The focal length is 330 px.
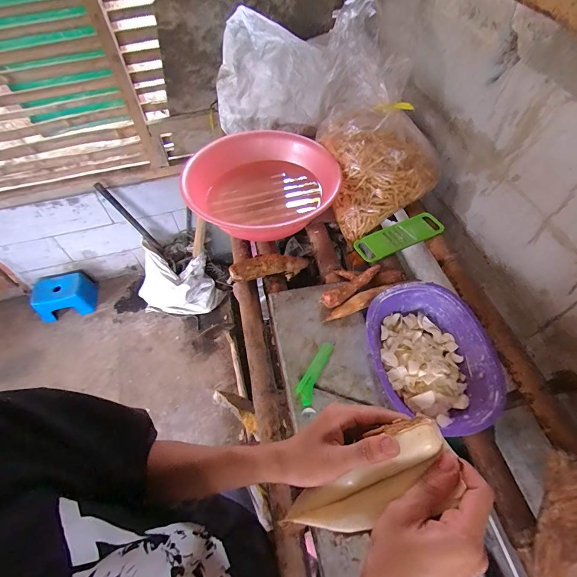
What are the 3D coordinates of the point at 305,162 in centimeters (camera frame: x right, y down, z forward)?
(5.1, -37.3, 96.5)

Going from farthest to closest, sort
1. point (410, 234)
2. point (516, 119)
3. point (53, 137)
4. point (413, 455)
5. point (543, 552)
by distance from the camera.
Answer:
point (53, 137), point (410, 234), point (516, 119), point (543, 552), point (413, 455)

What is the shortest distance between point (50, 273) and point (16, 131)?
737 mm

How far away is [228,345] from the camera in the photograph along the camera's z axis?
1.635m

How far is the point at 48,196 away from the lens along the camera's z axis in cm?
153.0

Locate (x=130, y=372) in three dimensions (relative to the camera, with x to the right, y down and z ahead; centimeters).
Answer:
(-79.1, 42.1, 163.5)

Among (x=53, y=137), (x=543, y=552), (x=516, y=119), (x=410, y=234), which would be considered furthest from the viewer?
(x=53, y=137)

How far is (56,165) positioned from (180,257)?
2.222ft

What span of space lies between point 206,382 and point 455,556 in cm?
147.1

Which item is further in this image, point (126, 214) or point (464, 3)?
point (126, 214)

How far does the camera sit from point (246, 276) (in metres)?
0.769

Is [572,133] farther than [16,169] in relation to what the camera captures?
No

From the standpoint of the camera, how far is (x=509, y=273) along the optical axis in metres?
0.817

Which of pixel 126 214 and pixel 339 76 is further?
pixel 126 214

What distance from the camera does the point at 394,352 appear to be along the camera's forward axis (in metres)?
0.681

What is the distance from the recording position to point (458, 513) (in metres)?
0.249

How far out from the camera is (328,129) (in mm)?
892

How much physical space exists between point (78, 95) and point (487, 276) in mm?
1649

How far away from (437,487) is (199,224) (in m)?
1.665

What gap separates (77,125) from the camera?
142.2 cm

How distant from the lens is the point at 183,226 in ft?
5.775

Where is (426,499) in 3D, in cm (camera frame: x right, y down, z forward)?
(11.3, 17.2, 26.6)

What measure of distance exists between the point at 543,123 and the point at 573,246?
0.840 ft
